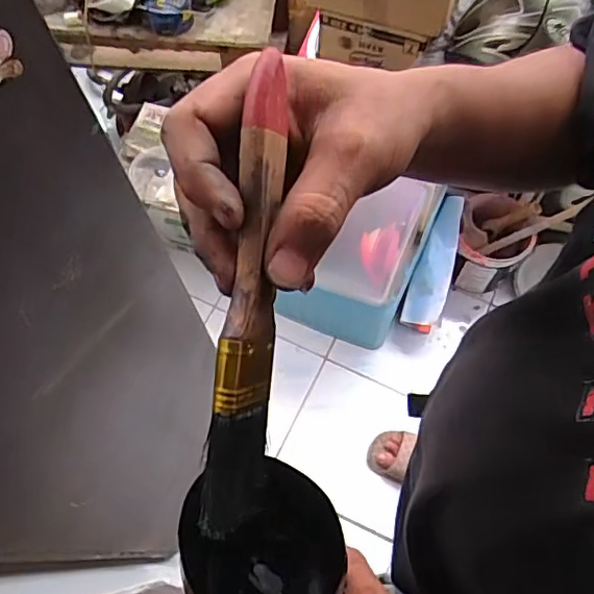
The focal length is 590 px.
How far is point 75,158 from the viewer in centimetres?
42.0

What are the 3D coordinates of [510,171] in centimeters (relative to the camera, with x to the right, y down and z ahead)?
(12.7, -7.5, 35.4)

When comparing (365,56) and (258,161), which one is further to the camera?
(365,56)

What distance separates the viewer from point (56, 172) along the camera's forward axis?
0.413m

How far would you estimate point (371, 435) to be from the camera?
1.306 m

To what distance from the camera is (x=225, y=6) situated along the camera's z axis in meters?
1.278

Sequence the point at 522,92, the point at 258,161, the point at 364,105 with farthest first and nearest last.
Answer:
the point at 522,92 → the point at 364,105 → the point at 258,161

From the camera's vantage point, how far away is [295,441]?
1.263m

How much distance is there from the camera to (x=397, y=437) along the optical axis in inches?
50.47

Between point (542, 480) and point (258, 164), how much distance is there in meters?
0.213

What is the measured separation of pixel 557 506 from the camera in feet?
0.921

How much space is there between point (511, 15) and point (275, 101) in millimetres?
1080

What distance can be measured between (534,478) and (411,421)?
3.392 ft

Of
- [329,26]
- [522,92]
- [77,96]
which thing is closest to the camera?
[522,92]

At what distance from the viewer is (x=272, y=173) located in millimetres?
211

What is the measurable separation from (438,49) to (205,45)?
1.620 feet

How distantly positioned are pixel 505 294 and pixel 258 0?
889 millimetres

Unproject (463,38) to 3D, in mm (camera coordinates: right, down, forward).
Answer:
(328, -511, 1168)

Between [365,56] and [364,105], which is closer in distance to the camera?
[364,105]

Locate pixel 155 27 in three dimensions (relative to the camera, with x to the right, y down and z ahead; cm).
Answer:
(-29.9, -57.0, 125.1)

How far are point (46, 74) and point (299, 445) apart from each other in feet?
3.348

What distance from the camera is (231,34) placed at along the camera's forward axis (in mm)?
1246

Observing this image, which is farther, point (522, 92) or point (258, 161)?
point (522, 92)
